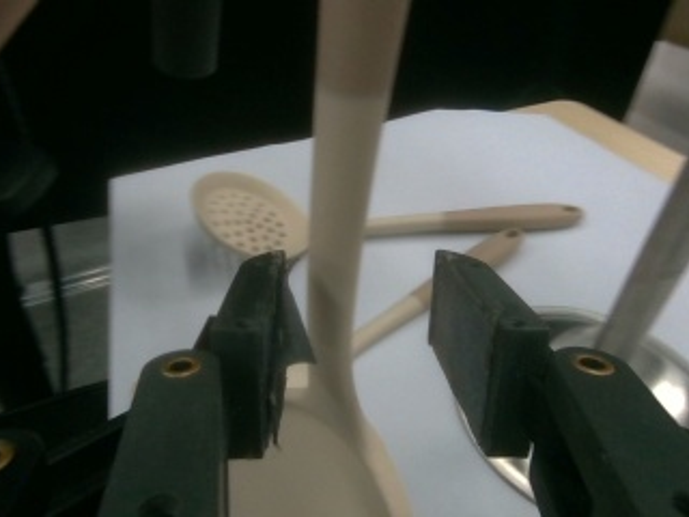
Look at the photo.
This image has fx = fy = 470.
1. Find which of the point at (x=524, y=205) and the point at (x=461, y=52) lies farther from the camera.
the point at (x=461, y=52)
2. I'm wondering how far the point at (x=524, y=205) is from the point at (x=599, y=375). (in centimeters)
around 36.5cm
3. How far off is the point at (x=375, y=393) from the point at (x=302, y=238) in centimeters?
around 15.1cm
